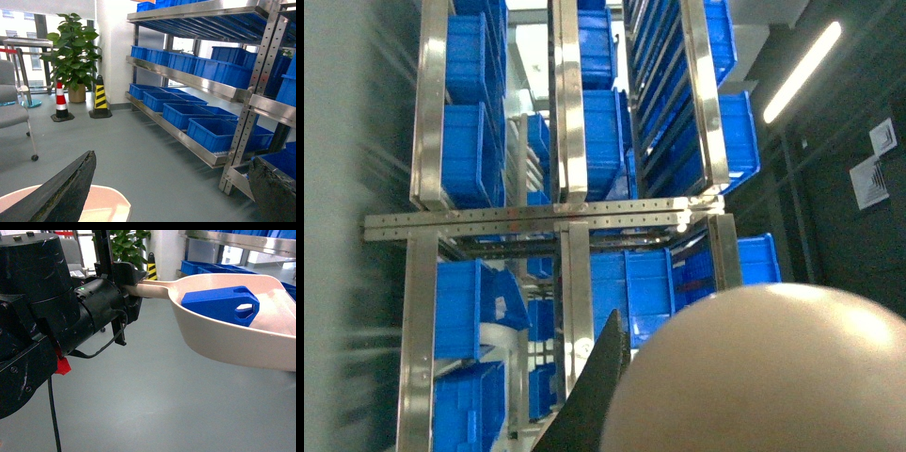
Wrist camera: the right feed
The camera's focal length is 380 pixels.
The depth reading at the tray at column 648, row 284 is 1.43 m.
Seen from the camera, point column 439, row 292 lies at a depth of 1.36 m.
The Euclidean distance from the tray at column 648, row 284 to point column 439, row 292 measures 0.76 m.
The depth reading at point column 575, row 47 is 1.60 m.
